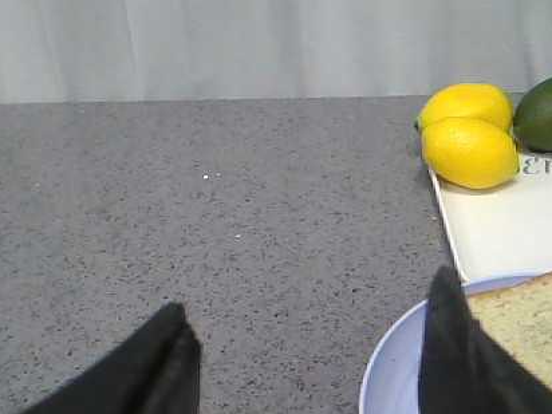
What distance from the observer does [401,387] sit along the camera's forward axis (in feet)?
1.154

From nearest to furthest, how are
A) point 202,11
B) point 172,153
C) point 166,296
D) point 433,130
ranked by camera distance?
point 166,296
point 433,130
point 172,153
point 202,11

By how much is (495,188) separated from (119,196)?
321mm

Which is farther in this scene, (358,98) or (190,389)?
(358,98)

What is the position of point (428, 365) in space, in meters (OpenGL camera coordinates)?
(0.027, -0.028, -0.117)

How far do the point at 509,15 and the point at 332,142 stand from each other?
0.244 meters

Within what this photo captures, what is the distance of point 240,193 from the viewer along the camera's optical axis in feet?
1.874

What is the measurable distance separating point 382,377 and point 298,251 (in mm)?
160

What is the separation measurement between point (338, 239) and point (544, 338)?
0.656 feet

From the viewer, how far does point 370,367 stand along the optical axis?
340mm

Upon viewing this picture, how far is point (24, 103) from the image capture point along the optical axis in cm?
77.6

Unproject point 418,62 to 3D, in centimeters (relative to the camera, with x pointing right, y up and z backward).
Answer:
(15.9, 16.1, -72.4)

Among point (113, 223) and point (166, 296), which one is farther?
point (113, 223)

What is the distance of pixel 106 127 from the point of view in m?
0.707

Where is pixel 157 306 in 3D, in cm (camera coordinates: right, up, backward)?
(-7.9, -6.7, -44.8)

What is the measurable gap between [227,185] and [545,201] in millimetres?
270

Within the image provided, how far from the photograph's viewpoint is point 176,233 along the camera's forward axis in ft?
1.714

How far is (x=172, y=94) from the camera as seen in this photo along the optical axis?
2.476ft

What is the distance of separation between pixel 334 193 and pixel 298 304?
5.84 inches

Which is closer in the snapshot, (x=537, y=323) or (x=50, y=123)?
(x=537, y=323)

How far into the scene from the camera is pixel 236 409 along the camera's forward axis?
366 millimetres

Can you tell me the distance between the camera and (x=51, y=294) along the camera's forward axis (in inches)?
18.44

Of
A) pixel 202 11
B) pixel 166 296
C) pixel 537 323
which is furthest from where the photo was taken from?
pixel 202 11
